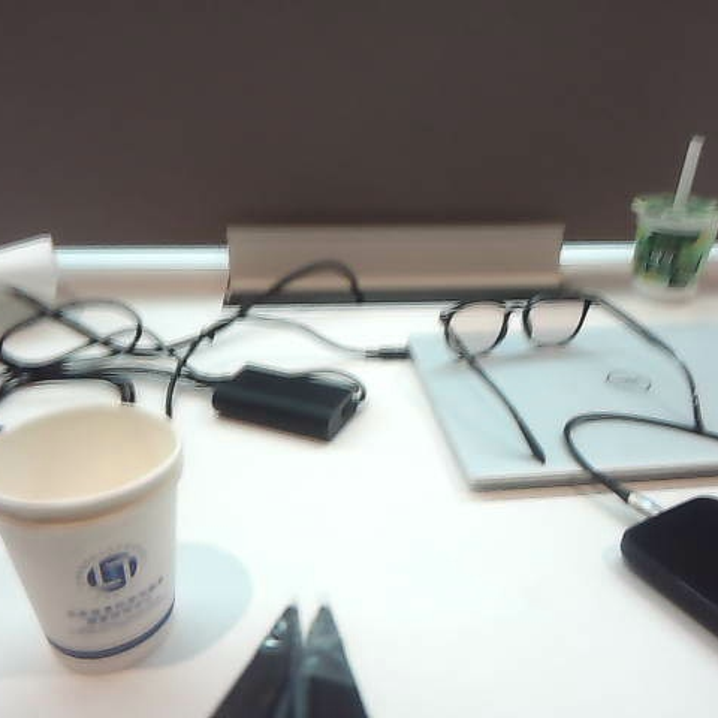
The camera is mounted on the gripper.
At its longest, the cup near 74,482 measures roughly 10.8 cm.
